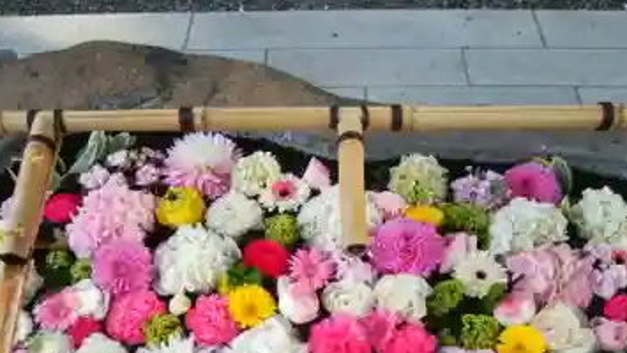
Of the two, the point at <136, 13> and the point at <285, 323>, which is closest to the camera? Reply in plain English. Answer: Of the point at <136, 13> and the point at <285, 323>, the one in front from the camera's view is the point at <285, 323>.
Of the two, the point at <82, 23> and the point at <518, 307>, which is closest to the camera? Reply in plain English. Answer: Of the point at <82, 23> and the point at <518, 307>, the one in front from the camera's view is the point at <518, 307>.
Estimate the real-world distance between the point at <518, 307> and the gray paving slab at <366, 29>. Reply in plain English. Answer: The 3D distance between the point at <518, 307> and the gray paving slab at <366, 29> comes to 113cm.
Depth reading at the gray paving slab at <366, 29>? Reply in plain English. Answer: The distance between the lens and the gray paving slab at <366, 29> is 264cm.
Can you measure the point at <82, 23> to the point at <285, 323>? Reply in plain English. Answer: distance from the point at <82, 23> to the point at <285, 323> is roughly 126cm
